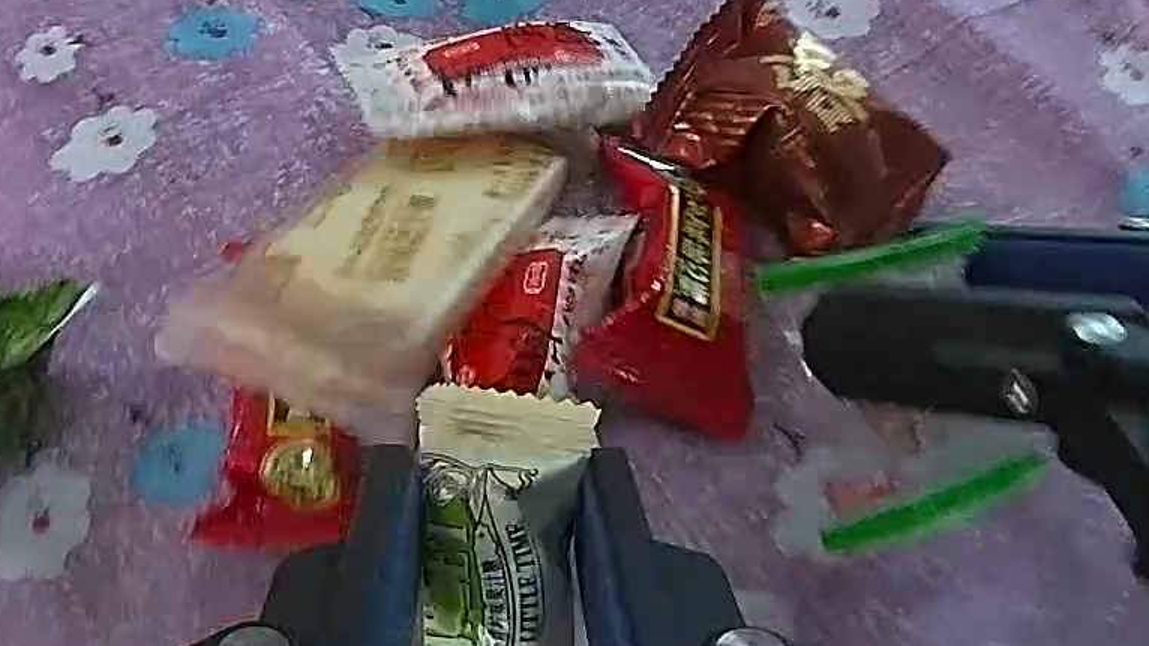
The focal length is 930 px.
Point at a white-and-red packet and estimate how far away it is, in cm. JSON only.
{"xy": [489, 75], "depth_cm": 19.3}
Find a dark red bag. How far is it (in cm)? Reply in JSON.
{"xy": [791, 113], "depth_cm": 17.6}
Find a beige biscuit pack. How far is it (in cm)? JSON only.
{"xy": [377, 257], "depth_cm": 15.8}
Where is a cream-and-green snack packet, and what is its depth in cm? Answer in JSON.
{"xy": [497, 594], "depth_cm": 11.0}
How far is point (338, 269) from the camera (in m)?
0.156
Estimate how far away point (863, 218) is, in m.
0.181
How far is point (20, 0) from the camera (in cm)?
24.3
